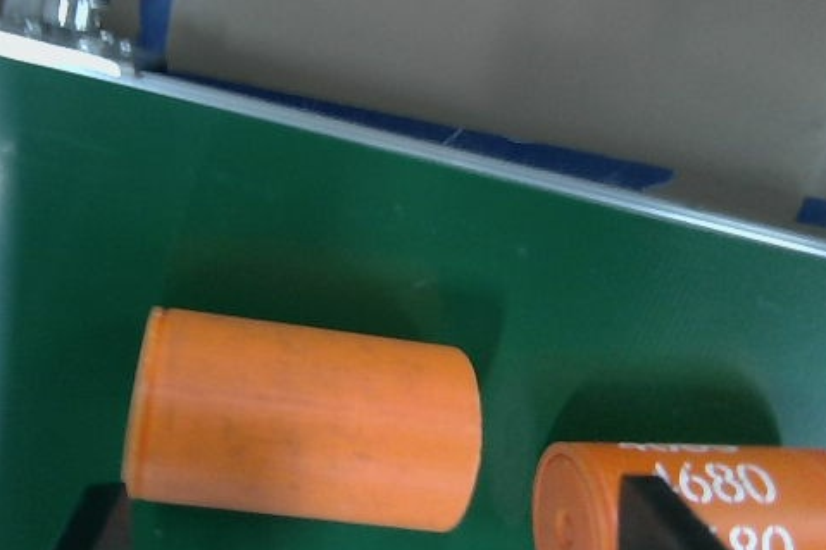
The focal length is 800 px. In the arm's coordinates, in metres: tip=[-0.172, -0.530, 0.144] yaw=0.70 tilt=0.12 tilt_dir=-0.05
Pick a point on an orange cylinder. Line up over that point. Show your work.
Orange cylinder: at (268, 418)
Where the gripper would land: (339, 401)
Offset right in the picture ≈ -0.019 m
Offset up in the picture ≈ -0.002 m
Picture right, in the arm's axes = (cos(yaw), sin(yaw)) = (cos(0.70), sin(0.70)) = (0.765, 0.644)
Picture up, in the arm's axes = (-sin(yaw), cos(yaw)) = (-0.644, 0.765)
Move = offset right * picture right + offset up * picture up = -0.019 * (0.765, 0.644) + (-0.002) * (-0.644, 0.765) = (-0.013, -0.014) m
New position = tip + move = (-0.172, -0.530) + (-0.013, -0.014) = (-0.185, -0.544) m
Length of the move = sqrt((-0.013)^2 + (-0.014)^2) = 0.019 m
Lined up before moving (within 0.02 m)? 0.019 < 0.02, so yes
